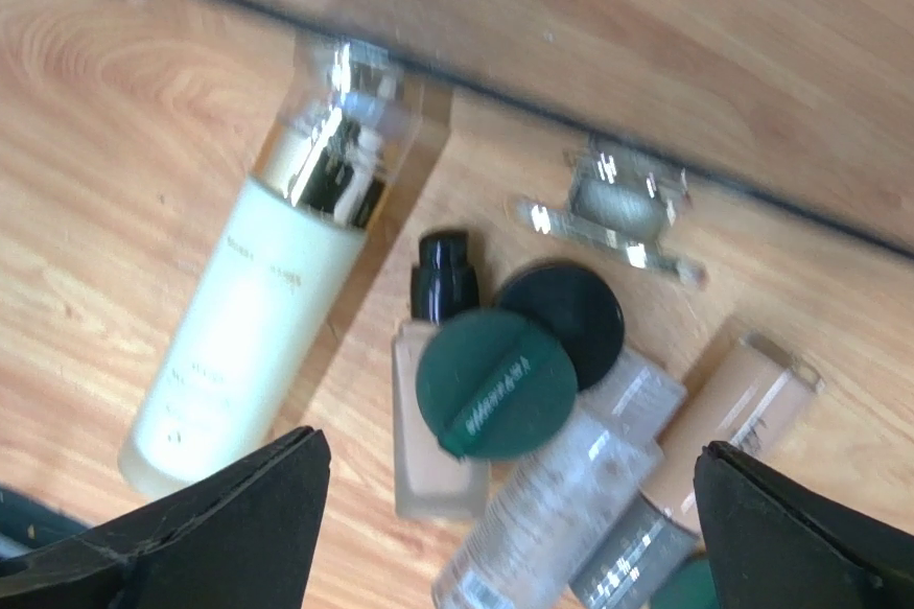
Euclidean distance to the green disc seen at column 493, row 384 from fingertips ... 6.4 centimetres.
